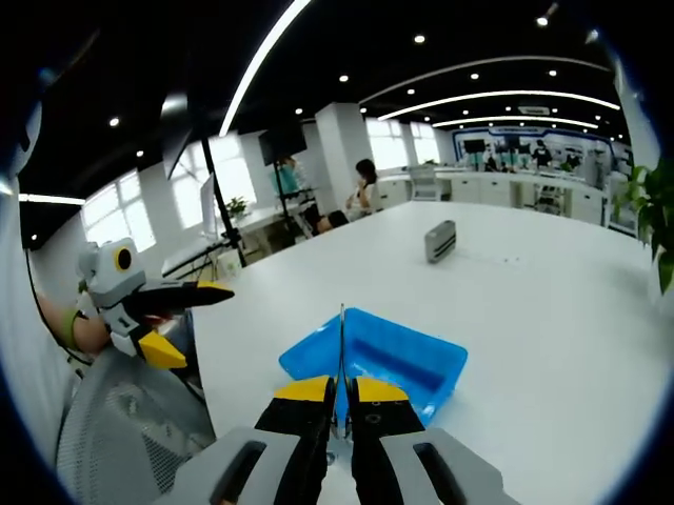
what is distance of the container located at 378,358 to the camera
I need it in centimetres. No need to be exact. Approx. 26 centimeters.
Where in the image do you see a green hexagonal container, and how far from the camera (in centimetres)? Green hexagonal container not found.
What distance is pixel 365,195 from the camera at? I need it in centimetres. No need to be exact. Approx. 217 centimeters.
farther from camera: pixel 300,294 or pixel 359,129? Pixel 359,129.
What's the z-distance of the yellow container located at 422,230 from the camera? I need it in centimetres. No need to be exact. Can't see any yellow container.
